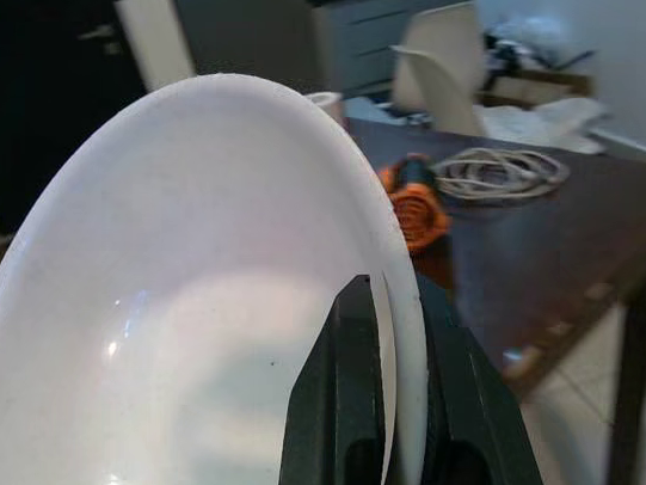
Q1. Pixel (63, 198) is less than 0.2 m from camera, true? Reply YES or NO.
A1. YES

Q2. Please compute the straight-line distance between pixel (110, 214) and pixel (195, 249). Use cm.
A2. About 2.7 cm, straight-line.

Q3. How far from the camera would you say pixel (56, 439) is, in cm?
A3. Depth: 13.7 cm.

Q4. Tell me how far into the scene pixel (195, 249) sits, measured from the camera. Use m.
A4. The camera is 0.149 m from pixel (195, 249).

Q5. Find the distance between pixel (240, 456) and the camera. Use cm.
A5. 12.8 cm from the camera.

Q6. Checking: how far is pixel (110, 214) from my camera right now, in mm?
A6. It's about 144 mm away.

